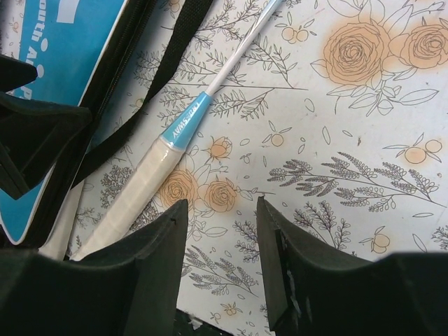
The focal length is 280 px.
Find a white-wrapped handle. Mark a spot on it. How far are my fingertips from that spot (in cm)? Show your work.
Where the fingertips would meet: at (221, 206), depth ≈ 14.9 cm
White-wrapped handle: at (159, 161), depth ≈ 22.0 cm
Forward = object depth - fingertip depth = 22.0 - 14.9 = 7.1 cm
Right of the fingertips ≈ -5.1 cm
Down from the fingertips ≈ -2.7 cm
Straight-line distance = √(forward² + right² + down²) = √(7.1² + (-5.1)² + (-2.7)²) = 9.1 cm
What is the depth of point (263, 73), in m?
0.207
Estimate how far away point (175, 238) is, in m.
0.111
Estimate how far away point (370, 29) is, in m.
0.178
